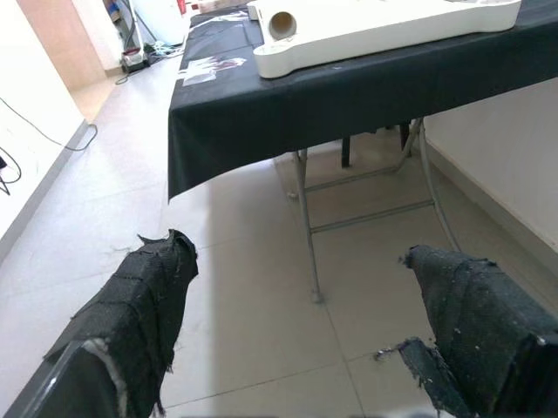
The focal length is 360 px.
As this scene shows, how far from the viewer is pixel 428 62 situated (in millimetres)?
523

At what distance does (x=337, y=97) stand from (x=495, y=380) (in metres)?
0.511

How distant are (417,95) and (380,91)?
0.061 meters

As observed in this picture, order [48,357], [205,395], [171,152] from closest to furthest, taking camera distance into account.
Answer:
[48,357] → [171,152] → [205,395]

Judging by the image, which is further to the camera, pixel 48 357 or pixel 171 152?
pixel 171 152

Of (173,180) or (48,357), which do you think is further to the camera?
(173,180)

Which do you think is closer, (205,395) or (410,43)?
(410,43)

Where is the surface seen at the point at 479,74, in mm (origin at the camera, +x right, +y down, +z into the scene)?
(305, -210, 544)

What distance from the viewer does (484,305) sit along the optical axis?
72 mm

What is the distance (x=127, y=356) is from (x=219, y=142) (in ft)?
1.647

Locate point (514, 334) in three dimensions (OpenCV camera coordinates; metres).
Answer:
(0.041, 0.022, 0.063)

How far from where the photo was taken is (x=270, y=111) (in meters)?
0.533

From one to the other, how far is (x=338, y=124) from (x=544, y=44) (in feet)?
1.072

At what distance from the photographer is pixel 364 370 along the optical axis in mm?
866

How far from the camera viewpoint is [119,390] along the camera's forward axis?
6.6cm

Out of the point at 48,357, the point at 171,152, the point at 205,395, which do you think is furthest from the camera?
the point at 205,395

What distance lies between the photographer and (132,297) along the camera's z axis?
0.070 meters

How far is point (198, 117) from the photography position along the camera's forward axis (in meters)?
0.523

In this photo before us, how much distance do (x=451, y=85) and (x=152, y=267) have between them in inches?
23.23

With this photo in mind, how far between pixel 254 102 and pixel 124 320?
0.492 m

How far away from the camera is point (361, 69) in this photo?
1.699 feet

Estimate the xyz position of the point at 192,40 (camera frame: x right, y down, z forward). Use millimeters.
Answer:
(-220, -423, 879)

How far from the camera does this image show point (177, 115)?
0.520 metres
